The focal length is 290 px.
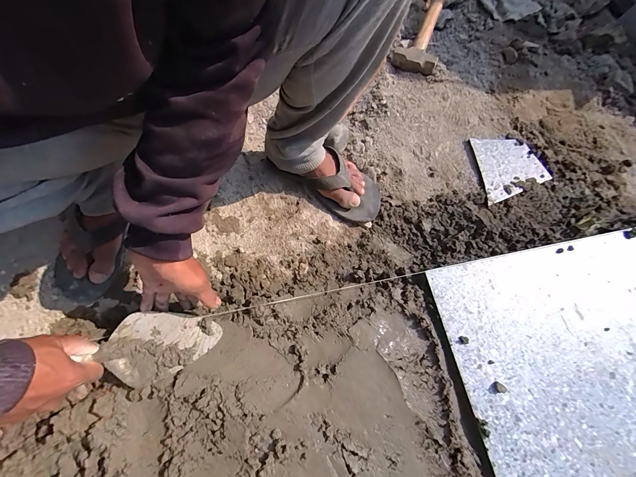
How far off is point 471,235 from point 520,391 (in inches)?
9.91

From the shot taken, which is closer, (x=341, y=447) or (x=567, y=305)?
(x=341, y=447)

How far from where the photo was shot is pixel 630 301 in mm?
444

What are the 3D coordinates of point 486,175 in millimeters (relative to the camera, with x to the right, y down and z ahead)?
(337, -126, 584)

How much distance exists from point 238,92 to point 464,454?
491 millimetres

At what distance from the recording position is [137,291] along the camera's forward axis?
460 mm

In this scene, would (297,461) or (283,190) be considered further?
(283,190)

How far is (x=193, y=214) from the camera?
12.31 inches

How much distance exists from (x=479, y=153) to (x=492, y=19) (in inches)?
19.19

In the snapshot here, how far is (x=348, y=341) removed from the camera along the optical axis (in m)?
0.413

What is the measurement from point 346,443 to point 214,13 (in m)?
0.461

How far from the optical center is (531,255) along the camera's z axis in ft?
1.539

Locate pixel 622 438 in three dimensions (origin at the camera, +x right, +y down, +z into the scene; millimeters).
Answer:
(395, 259, 378)

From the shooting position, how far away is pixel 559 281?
453 millimetres

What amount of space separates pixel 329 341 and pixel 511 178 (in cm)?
48.1

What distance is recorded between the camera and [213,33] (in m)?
0.214

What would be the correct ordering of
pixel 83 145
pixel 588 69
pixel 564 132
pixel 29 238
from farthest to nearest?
pixel 588 69 > pixel 564 132 > pixel 29 238 > pixel 83 145

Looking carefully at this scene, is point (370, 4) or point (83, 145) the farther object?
point (83, 145)

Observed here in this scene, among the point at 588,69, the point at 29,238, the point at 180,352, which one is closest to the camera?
the point at 180,352

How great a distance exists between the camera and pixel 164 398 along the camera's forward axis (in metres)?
0.374

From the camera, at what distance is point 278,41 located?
0.268 metres

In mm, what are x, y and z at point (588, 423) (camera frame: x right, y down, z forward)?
(355, 243, 384)

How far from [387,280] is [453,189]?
0.256 m
